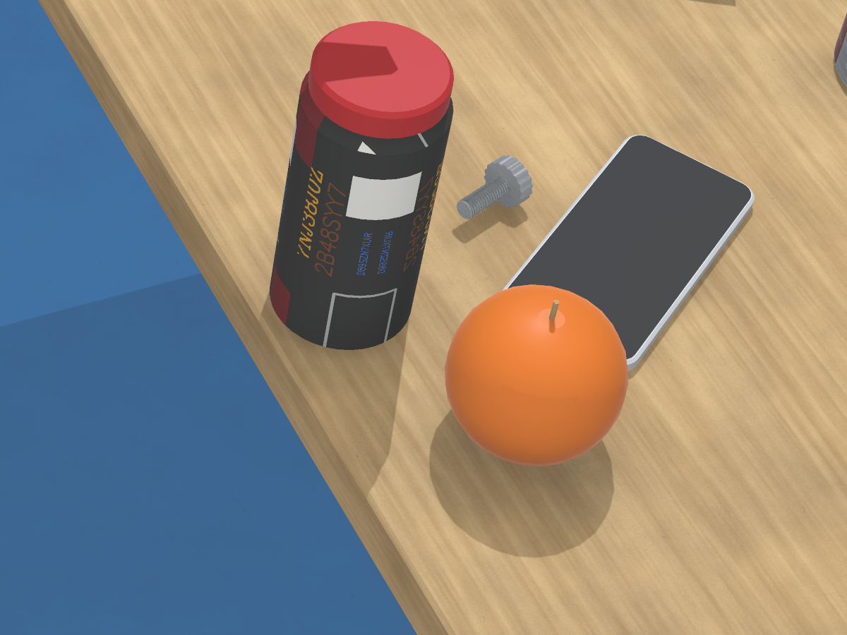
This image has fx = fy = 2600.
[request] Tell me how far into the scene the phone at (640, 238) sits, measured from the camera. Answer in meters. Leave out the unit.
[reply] 1.234
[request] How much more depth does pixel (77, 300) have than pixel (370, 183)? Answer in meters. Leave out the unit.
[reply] 1.234
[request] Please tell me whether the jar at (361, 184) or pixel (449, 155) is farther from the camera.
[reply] pixel (449, 155)
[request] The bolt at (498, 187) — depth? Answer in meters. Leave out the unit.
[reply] 1.231
